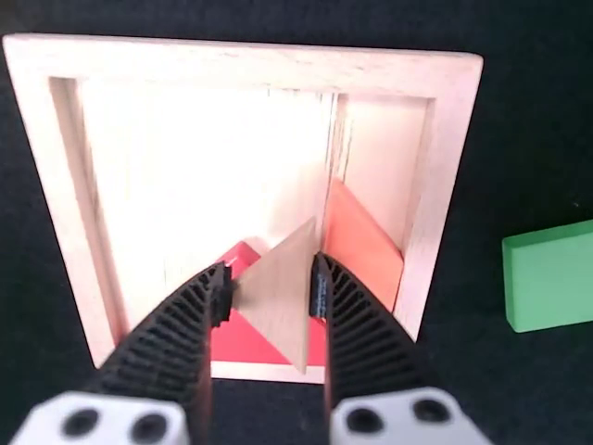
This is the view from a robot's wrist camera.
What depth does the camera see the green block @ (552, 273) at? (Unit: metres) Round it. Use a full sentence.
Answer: The depth of the green block @ (552, 273) is 0.14 m.
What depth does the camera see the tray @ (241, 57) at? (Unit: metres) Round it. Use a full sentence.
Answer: The depth of the tray @ (241, 57) is 0.11 m.
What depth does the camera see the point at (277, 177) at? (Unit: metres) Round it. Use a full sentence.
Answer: The depth of the point at (277, 177) is 0.13 m.
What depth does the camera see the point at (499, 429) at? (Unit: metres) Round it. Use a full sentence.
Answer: The depth of the point at (499, 429) is 0.19 m.
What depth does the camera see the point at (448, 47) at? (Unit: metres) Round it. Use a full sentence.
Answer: The depth of the point at (448, 47) is 0.12 m.
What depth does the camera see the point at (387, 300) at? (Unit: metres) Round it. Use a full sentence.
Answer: The depth of the point at (387, 300) is 0.15 m.
